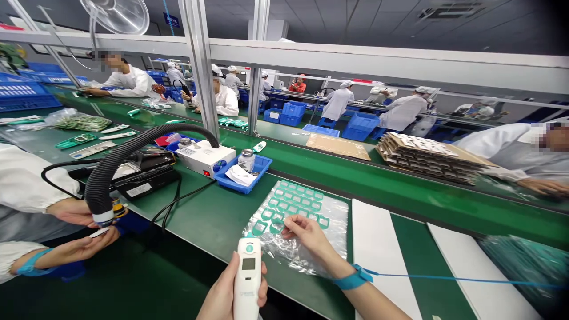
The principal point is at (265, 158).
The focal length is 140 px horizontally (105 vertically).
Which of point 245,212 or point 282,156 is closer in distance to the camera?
point 245,212

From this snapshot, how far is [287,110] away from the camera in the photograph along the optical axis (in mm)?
3053

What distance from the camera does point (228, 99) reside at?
1259 mm

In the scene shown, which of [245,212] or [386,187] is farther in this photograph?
[386,187]

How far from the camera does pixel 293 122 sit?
3.190 meters

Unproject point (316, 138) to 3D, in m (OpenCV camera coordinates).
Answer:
(0.352, -0.180, 0.961)

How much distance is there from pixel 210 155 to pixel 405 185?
798mm

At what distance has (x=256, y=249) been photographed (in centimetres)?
25.7

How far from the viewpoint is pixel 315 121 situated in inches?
165.48

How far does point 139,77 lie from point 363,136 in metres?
3.563

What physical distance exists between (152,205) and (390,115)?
3.879 meters

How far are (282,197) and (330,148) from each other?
57.7 cm

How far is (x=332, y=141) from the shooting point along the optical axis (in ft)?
3.068

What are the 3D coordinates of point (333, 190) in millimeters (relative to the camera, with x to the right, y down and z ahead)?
(262, 166, 535)

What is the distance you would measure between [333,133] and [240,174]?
61.41 inches

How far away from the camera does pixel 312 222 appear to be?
315 millimetres

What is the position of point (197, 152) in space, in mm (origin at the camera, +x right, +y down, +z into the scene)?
(-240, -28, 493)

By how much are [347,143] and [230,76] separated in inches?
143.68

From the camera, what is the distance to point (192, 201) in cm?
42.4

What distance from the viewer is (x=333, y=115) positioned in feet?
9.688
